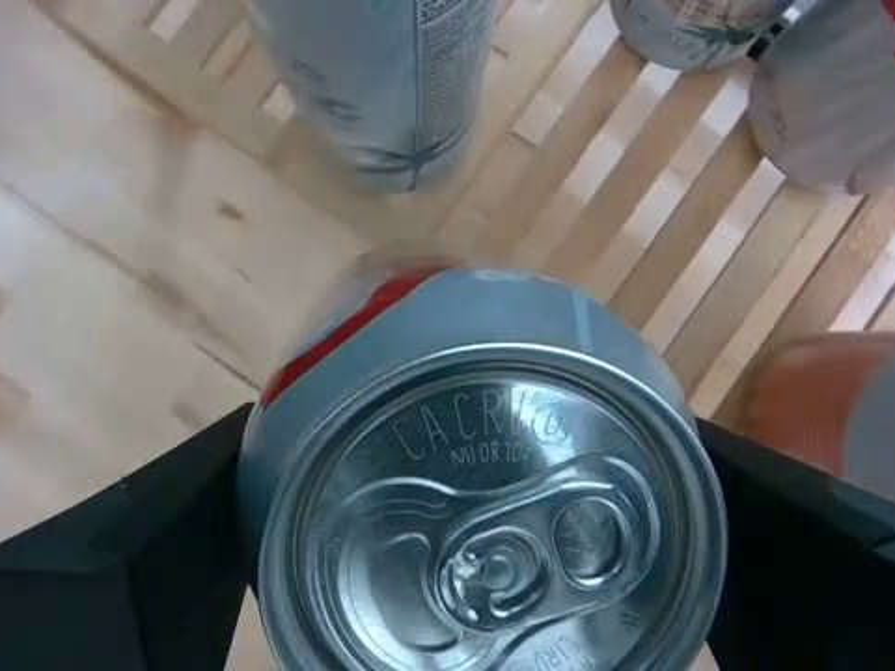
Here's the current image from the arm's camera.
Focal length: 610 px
With x counting up from the image's left edge, would assigning the taller can seen at [381, 58]'s x to the silver-topped can seen at [687, 34] by mistake give an x that is too small or too large?
Too small.
If someone looks at a mirrored copy of this photo, which side, right or left, should they search for the Coke can seen at [882, 86]?
Left.
Suppose the silver-topped can seen at [687, 34] slid a tiny bit right within the picture. Would its on-screen distance from the taller can seen at [381, 58] grow?
Yes.
Should I advise someone starting from the Coke can seen at [882, 86] to search to the right in the image for the silver can seen at [480, 496]?
No.
If the silver can seen at [480, 496] and the silver-topped can seen at [687, 34] swapped places, would the silver can seen at [480, 496] look smaller to the camera afterward?
Yes.
In pixel coordinates with the origin at the top-left and y increasing downward, which has the smaller y value: the silver can seen at [480, 496] or the Coke can seen at [882, 86]?
The Coke can.
